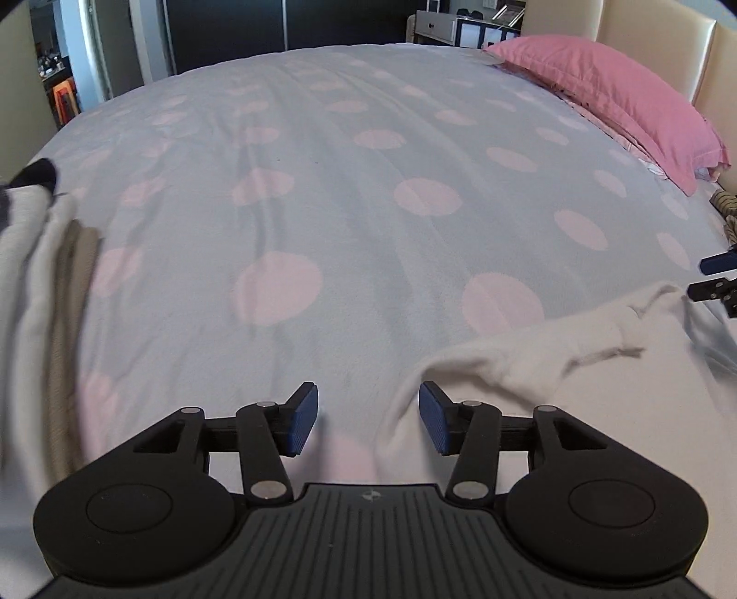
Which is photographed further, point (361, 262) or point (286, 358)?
point (361, 262)

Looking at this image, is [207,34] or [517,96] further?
[207,34]

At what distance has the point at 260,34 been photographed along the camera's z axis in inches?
58.35

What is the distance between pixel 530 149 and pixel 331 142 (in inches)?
11.98

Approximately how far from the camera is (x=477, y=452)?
7.5 cm

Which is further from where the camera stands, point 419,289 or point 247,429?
point 419,289

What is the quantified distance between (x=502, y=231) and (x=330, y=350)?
0.209 meters

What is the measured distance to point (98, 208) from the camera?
1.104 ft

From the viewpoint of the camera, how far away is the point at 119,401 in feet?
0.619

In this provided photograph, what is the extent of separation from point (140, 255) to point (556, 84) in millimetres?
1056

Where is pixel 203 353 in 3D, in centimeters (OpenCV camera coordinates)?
(-11.7, 3.1, 21.9)

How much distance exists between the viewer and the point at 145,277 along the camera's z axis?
10.28 inches

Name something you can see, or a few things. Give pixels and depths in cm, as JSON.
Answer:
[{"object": "dotted bedspread", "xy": [322, 183], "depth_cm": 35.1}, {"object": "pink pillow", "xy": [621, 100], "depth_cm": 56.2}, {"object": "white garment", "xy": [553, 349], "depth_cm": 20.6}]

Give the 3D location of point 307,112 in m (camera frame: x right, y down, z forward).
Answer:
(-0.106, -0.320, 0.491)

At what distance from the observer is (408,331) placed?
9.41 inches

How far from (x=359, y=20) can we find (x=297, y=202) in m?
2.067

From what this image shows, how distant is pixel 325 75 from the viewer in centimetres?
66.0

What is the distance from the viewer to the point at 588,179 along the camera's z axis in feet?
1.376
